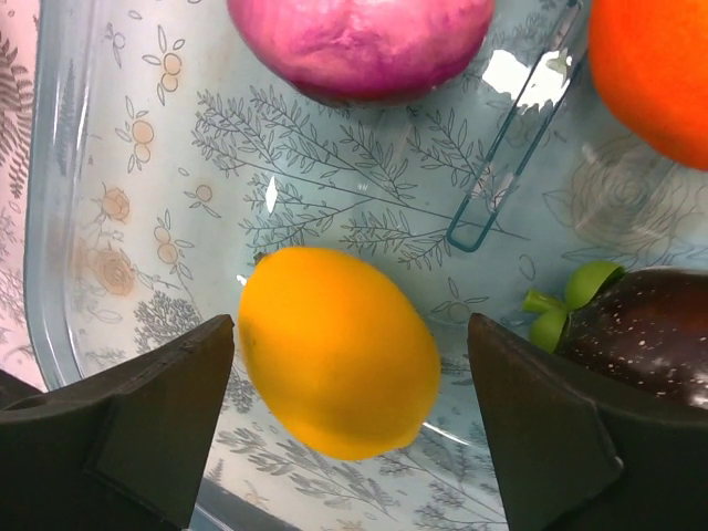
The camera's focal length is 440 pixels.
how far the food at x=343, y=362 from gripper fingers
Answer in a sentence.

From the end effector fingertips to the food at x=343, y=362 it is 16mm.

